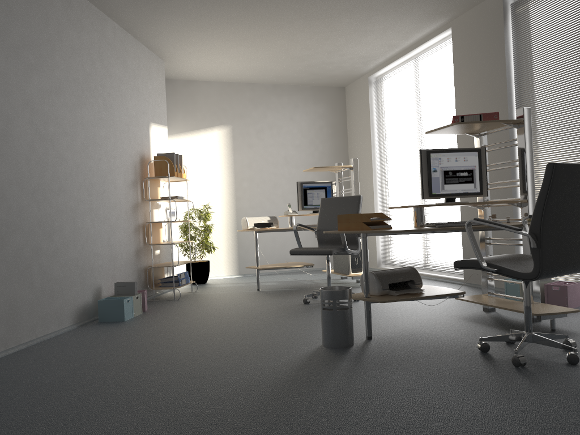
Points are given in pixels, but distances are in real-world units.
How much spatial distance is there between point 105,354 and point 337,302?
156cm

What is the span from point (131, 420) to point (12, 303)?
1902 millimetres

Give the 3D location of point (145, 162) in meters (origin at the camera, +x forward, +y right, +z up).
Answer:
(5.87, -1.69, 0.65)

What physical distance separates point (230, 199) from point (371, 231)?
4.72 metres

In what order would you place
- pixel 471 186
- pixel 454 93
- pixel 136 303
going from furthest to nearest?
pixel 454 93, pixel 136 303, pixel 471 186

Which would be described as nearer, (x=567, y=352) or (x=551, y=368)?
(x=551, y=368)

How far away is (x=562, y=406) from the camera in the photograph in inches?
81.9

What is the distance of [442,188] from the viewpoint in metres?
3.76

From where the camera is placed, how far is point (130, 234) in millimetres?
5403

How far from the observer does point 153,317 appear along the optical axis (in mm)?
4571

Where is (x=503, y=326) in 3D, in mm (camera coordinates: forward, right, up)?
(3561, 1512, -773)

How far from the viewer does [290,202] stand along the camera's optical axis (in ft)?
26.2

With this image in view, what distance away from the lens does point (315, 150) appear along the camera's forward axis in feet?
26.7

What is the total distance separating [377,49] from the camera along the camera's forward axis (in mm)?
6539

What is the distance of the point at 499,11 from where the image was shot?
4986 mm

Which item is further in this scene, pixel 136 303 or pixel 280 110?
pixel 280 110

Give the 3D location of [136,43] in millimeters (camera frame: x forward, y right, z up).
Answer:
(5777, -1769, 1997)

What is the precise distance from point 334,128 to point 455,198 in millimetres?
4626

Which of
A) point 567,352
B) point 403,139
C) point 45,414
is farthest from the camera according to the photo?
point 403,139

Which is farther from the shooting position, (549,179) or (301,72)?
(301,72)

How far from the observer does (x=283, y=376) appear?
2661 mm

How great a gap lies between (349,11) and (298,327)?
11.1 ft

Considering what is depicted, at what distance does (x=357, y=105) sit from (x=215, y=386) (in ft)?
20.3
